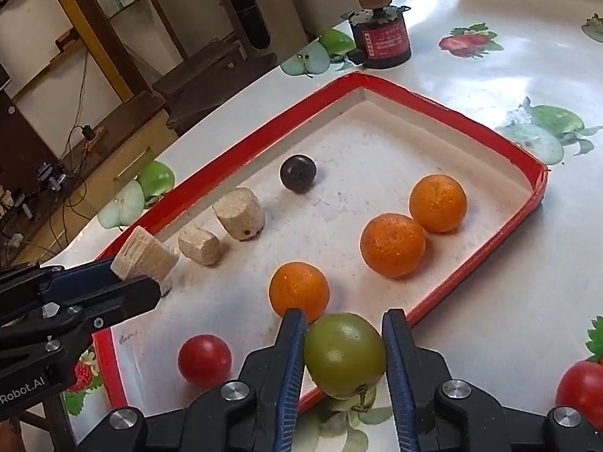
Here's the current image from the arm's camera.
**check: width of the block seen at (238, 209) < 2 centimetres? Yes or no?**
no

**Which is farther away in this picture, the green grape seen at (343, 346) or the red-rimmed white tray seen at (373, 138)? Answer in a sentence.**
Measured from the camera, the farther of the green grape seen at (343, 346) and the red-rimmed white tray seen at (373, 138) is the red-rimmed white tray.

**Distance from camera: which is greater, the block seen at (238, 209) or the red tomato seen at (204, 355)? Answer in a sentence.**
Between the red tomato seen at (204, 355) and the block seen at (238, 209), the one that lies farther from the camera is the block.

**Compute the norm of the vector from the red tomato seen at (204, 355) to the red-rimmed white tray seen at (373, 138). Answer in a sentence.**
The estimated distance from the red-rimmed white tray seen at (373, 138) to the red tomato seen at (204, 355) is 20.8 centimetres.

